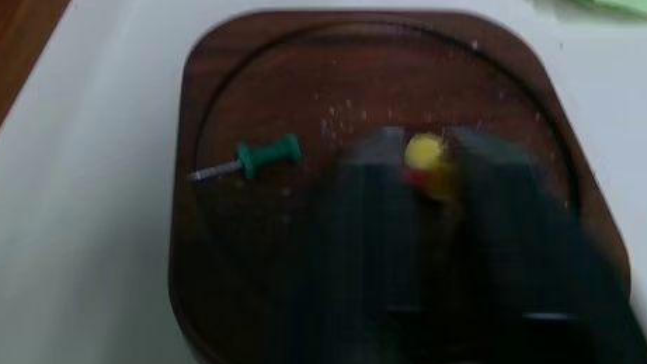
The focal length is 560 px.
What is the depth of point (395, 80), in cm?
13.7
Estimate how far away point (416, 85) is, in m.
0.14
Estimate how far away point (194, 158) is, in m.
0.12
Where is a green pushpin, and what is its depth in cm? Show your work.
Position in the image: (250, 160)
Opposite edges: (197, 170), (299, 151)
Size in pixels = √((299 - 197)² + (170 - 151)²) = 104 px
Actual size ≈ 2.1 cm
Depth = focal length · actual size / size in pixels = 560 · 2.1 / 104 = 11.3 cm
